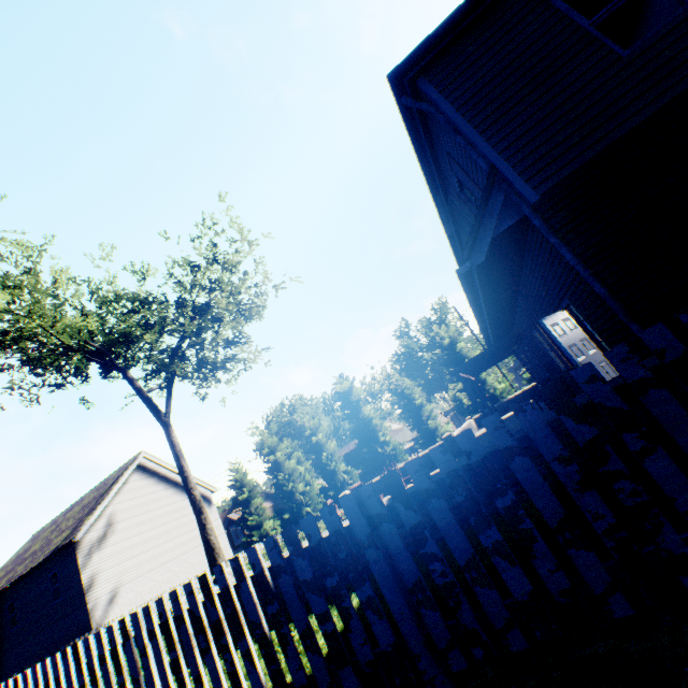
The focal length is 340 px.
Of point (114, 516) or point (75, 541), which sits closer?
point (75, 541)

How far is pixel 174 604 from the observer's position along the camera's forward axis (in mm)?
3184

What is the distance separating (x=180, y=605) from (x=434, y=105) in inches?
317

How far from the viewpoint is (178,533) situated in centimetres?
2469

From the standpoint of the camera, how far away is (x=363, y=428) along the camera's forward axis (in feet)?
107

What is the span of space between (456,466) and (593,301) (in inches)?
188

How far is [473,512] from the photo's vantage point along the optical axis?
2.25 m

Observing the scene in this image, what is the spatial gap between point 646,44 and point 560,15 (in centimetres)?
137

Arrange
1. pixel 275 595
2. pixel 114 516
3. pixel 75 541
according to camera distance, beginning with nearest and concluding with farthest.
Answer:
pixel 275 595
pixel 75 541
pixel 114 516

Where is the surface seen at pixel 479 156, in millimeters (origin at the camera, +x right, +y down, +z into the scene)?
(2238, -3087, 5660)

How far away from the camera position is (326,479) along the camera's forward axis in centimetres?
3394

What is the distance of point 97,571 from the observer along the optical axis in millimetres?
19688

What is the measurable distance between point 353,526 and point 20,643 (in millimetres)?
31259

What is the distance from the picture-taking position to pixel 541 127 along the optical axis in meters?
5.27

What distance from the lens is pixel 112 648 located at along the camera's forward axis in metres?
3.44

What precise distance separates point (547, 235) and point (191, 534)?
29352 mm

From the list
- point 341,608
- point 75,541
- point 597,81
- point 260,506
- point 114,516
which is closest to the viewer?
point 341,608

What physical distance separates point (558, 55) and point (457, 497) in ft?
22.1

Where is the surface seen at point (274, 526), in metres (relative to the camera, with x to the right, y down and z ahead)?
(-7.67, 20.14, 38.03)

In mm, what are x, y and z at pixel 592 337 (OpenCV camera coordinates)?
(5293, -149, 7316)

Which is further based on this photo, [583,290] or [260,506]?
[260,506]

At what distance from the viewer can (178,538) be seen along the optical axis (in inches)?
965

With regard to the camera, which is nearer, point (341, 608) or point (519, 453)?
point (519, 453)
